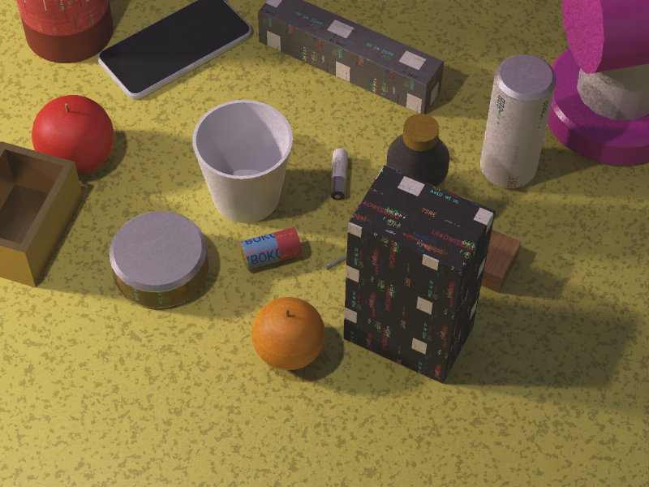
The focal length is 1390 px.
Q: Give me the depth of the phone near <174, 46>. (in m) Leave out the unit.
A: 1.38
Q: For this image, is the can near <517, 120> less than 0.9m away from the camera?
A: No
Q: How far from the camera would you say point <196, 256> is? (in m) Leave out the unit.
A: 1.21
